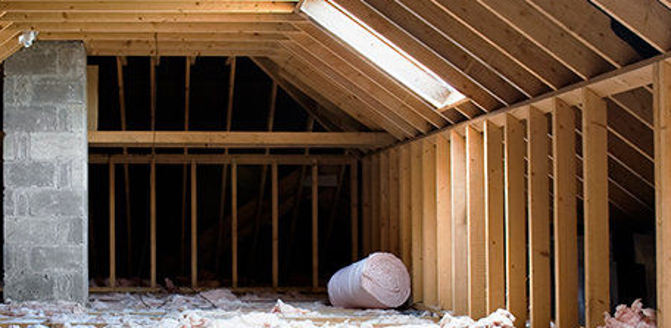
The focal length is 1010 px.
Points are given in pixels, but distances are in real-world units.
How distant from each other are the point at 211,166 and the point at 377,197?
2.70 m

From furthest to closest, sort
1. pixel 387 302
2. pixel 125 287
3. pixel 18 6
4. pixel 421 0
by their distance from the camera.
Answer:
pixel 125 287, pixel 387 302, pixel 18 6, pixel 421 0

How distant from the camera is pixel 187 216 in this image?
43.0 ft

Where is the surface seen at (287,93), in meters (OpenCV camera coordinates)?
(-0.58, -0.85, 12.32)

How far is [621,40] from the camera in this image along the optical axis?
534cm

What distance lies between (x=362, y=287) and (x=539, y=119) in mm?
3260

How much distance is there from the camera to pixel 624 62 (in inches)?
212

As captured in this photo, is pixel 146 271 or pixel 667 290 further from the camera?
pixel 146 271

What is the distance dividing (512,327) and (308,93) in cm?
501

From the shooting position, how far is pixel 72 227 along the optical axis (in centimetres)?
931

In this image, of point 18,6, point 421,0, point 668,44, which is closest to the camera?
point 668,44

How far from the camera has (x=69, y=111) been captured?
369 inches

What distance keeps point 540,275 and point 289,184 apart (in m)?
6.71

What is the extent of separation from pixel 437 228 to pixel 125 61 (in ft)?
14.8

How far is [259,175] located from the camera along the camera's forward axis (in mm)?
13370

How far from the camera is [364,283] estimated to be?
9388 mm

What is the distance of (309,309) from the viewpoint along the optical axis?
940cm

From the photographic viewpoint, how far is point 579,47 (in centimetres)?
570

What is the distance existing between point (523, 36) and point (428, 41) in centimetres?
97

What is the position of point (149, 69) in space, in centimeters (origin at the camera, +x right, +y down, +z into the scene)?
(-224, -114, 1214)

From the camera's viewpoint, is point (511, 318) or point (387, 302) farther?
point (387, 302)

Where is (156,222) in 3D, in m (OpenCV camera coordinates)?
(-2.31, 0.76, 12.99)

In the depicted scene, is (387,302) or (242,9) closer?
(242,9)
